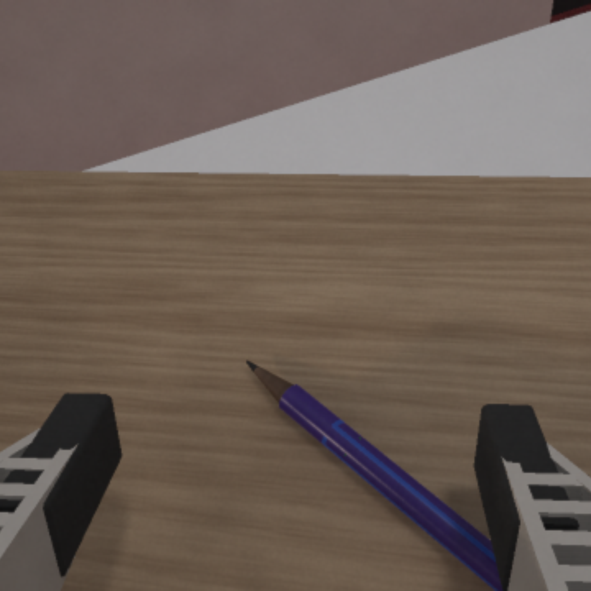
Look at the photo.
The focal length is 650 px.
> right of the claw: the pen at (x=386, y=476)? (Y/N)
Y
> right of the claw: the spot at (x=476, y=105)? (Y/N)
Y
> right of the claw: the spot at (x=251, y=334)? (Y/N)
N
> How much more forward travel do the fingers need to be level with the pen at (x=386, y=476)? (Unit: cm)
0.8
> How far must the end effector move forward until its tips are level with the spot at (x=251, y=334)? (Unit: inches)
2.0
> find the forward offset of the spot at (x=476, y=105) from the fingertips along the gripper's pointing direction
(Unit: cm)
11.8
